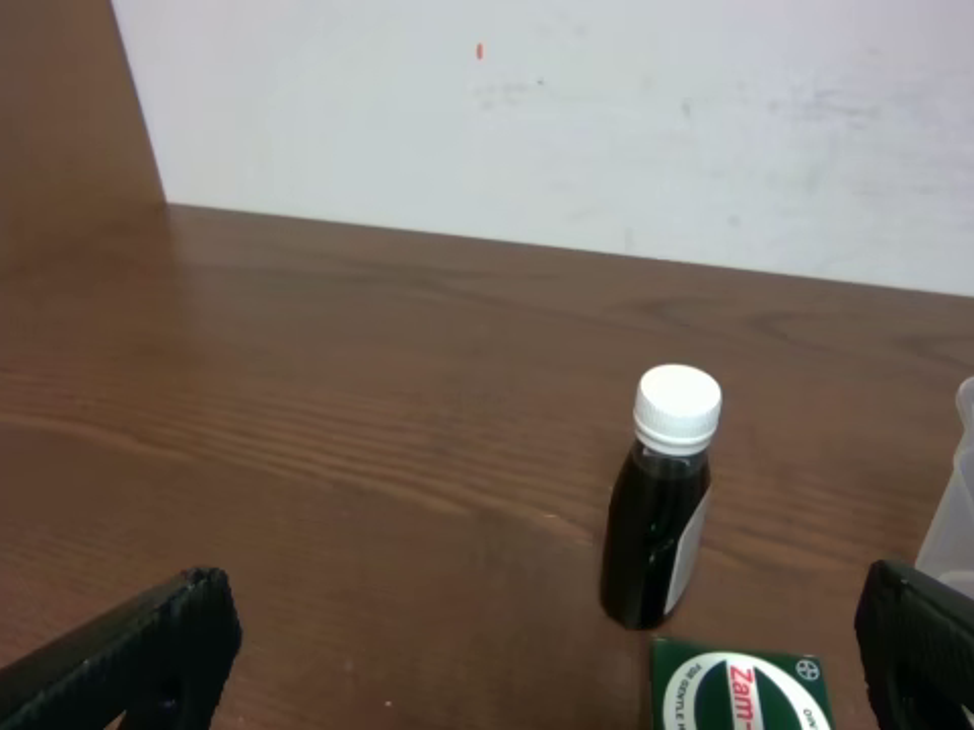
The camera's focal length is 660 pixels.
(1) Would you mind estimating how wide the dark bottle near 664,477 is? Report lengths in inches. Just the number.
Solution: 1.3
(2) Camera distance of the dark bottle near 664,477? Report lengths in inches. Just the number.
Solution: 9.5
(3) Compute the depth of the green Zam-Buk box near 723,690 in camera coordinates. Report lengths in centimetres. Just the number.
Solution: 22.8
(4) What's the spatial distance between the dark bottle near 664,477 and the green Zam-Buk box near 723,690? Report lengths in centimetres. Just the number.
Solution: 7.6
